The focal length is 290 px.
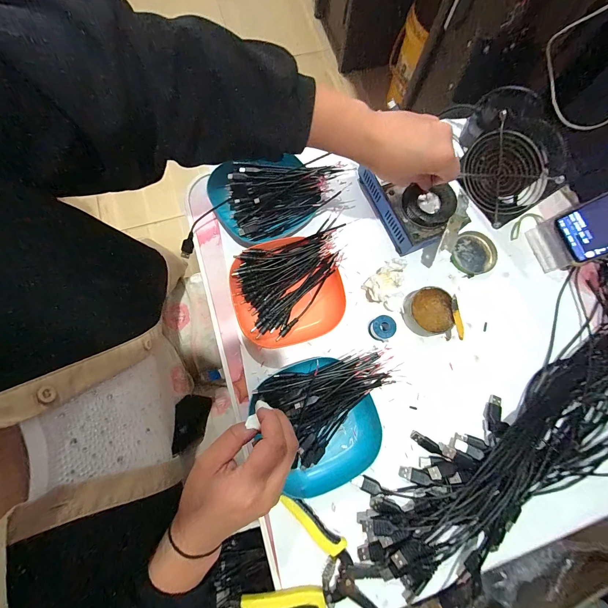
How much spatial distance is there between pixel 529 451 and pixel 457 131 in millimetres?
487

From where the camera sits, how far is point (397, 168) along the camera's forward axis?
309 millimetres

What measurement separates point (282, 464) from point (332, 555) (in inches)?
6.94

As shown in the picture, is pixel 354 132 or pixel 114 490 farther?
pixel 354 132

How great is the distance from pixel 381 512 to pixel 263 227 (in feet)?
1.255

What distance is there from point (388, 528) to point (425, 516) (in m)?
0.045

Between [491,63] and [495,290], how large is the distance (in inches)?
16.67

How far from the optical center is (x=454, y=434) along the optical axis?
0.373 m

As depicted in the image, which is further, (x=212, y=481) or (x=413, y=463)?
(x=413, y=463)

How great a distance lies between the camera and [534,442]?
0.361 metres

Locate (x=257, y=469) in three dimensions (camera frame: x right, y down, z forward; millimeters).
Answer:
(-36, 130, 230)

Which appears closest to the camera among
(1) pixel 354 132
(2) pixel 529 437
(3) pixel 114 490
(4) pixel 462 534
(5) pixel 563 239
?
(3) pixel 114 490

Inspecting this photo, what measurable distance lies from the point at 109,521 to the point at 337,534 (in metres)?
0.246

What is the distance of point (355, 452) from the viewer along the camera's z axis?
1.132ft

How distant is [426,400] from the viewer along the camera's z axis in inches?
14.97

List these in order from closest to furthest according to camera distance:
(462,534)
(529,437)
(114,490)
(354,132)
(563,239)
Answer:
(114,490) → (354,132) → (462,534) → (529,437) → (563,239)

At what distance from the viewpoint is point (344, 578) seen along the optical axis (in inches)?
12.66

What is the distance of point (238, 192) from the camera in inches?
16.19

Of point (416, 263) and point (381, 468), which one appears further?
point (416, 263)

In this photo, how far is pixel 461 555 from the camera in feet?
1.080

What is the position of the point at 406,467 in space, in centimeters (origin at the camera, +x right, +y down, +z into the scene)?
(12.5, 20.0, 36.0)

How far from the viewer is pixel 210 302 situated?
0.398 metres

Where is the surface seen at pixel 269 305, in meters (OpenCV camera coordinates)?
(-0.045, 0.002, 0.380)
